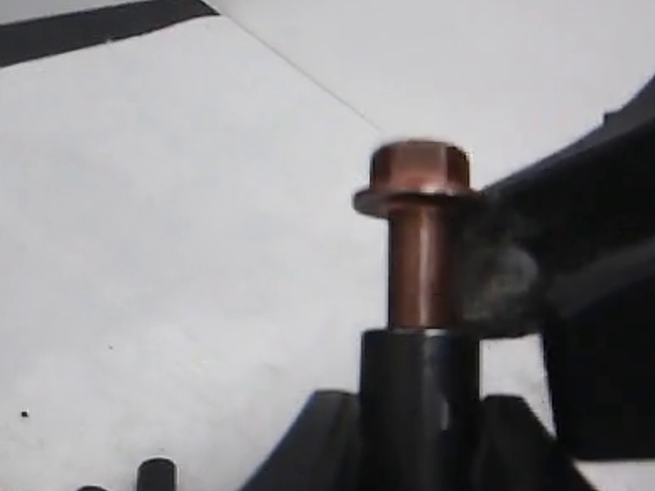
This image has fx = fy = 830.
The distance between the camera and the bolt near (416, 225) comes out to 4.7 inches.
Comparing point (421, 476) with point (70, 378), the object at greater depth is point (70, 378).
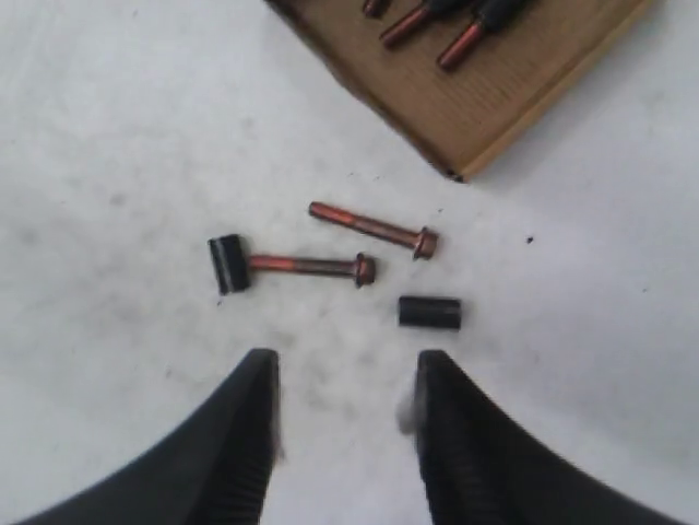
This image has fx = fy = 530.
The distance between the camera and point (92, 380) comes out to 13.3 inches.
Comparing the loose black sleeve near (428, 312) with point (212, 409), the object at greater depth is the loose black sleeve near (428, 312).
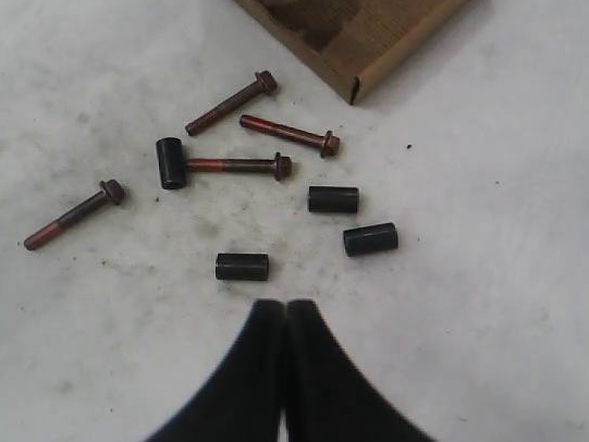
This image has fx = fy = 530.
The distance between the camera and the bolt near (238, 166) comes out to 14.6 inches.
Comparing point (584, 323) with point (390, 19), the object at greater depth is point (390, 19).
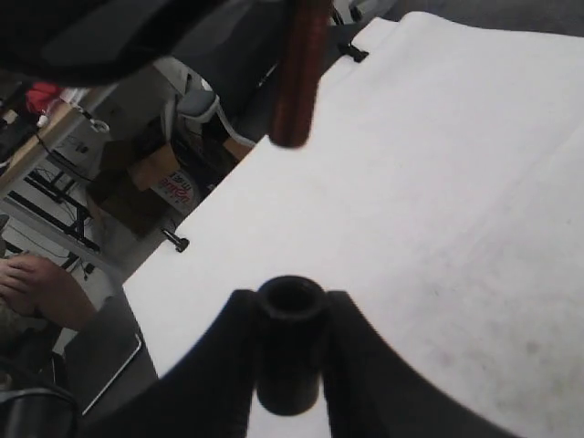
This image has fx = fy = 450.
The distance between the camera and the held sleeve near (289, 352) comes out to 4.2 inches.
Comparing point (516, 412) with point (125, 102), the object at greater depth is point (125, 102).
